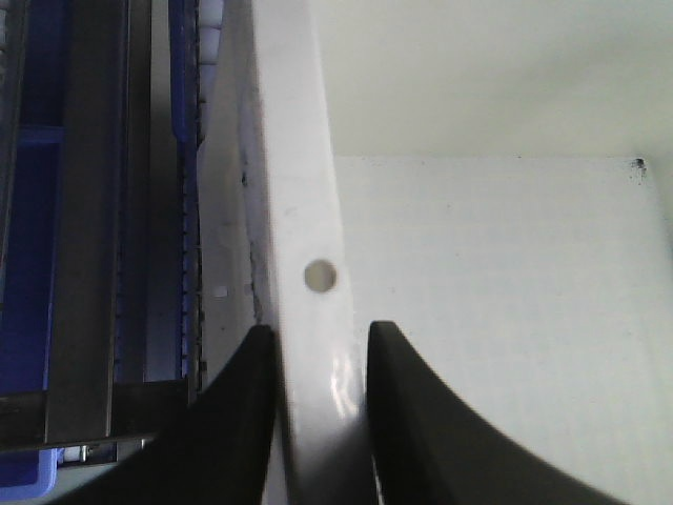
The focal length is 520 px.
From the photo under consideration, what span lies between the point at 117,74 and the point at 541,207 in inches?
12.85

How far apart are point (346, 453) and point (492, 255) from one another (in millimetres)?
288

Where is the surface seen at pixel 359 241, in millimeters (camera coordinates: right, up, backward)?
(24, -8, -336)

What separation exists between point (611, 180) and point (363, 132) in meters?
0.22

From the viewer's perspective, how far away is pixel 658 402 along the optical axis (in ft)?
1.21

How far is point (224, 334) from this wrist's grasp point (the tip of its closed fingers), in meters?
0.10

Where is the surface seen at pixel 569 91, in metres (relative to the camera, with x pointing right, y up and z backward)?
(0.149, 0.083, -0.311)

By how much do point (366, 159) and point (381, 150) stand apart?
0.01 m

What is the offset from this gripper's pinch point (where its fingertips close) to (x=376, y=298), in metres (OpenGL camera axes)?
(0.035, -0.014, -0.206)

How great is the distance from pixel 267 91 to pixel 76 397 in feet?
0.85

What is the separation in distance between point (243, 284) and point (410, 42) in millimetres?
148

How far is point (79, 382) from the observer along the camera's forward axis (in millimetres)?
304

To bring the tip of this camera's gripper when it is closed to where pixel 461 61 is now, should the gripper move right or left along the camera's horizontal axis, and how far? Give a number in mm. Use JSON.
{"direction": "right", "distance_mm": 71}

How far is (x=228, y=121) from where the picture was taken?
0.580ft

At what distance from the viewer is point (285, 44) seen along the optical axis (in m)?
0.12

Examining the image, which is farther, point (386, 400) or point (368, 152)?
point (368, 152)

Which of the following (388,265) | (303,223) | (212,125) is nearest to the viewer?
(303,223)

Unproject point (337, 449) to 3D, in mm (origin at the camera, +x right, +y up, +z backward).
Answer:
(3, -39, -92)

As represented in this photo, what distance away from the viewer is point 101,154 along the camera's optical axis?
0.36 meters

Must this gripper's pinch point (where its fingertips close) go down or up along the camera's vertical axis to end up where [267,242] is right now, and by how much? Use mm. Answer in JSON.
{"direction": "up", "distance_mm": 27}

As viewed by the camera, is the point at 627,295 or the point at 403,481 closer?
the point at 403,481

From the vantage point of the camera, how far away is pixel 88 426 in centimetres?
29.9

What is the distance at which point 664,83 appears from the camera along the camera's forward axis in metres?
0.31

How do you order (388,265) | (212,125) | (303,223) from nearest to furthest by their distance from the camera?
(303,223) → (212,125) → (388,265)

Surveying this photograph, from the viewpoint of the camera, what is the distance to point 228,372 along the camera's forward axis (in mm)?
92

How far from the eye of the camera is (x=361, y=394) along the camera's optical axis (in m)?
0.10

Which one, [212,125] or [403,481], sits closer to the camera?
[403,481]
